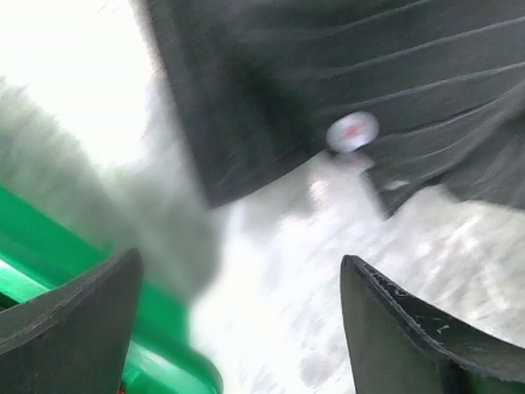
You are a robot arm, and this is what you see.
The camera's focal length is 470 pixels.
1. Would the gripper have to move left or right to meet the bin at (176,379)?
left
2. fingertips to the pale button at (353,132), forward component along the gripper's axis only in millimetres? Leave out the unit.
32
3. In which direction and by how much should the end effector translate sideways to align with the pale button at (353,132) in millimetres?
right: 36
